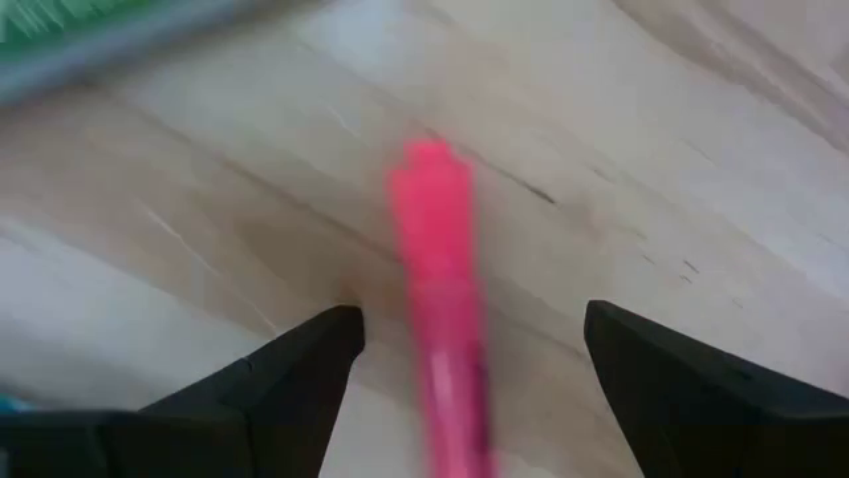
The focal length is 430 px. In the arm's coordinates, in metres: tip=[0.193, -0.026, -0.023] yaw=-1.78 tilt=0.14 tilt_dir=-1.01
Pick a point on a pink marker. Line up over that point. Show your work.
Pink marker: at (438, 306)
Where the gripper would land: (467, 314)
Error right in the picture ~ -0.009 m
Error up in the picture ~ 0.007 m
Picture right, in the arm's axes = (cos(yaw), sin(yaw)) = (cos(-1.78), sin(-1.78)) = (-0.208, -0.978)
Picture up, in the arm's axes = (-sin(yaw), cos(yaw)) = (0.978, -0.208)
Move = error right * picture right + error up * picture up = -0.009 * (-0.208, -0.978) + 0.007 * (0.978, -0.208) = (0.009, 0.007) m
New position = tip + move = (0.193, -0.026) + (0.009, 0.007) = (0.202, -0.019) m
Distance to move = sqrt(0.009**2 + 0.007**2) = 0.011 m
Already lined up (within 0.02 m)? 0.011 < 0.02, so yes
